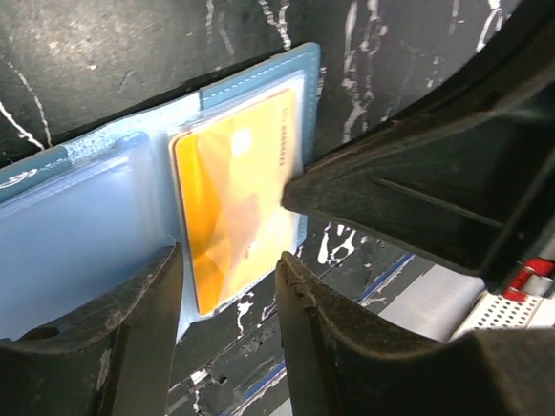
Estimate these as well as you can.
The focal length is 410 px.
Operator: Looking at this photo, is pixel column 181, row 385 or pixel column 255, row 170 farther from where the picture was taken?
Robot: Pixel column 181, row 385.
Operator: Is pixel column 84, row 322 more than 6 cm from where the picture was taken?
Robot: Yep.
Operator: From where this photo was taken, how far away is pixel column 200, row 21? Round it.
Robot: About 12 cm.
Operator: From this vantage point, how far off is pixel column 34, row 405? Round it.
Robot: About 5 cm.
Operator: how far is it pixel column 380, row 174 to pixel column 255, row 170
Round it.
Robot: About 5 cm.
